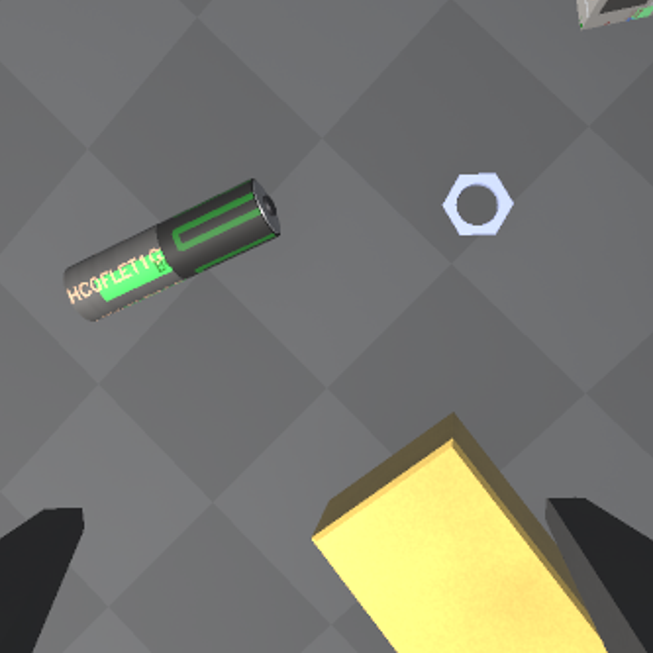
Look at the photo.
Query: Measured only along the gripper's pointing direction, how far away from the fingertips is the nut?
Result: 2.3 in
Query: At what distance from the camera does the block at (453, 555) appear?
Result: 5.8 in
Query: Figure out whether the nut lies left or right of the hand.
Result: right
Query: What is the projected distance from the fingertips to the battery along the approach direction?
Result: 2.4 in
Query: Where does the battery sit laterally compared with the fingertips?
Result: 1.2 in to the left
Query: Side of the block at (453, 555) with respect to the end effector: left or right?
Result: right
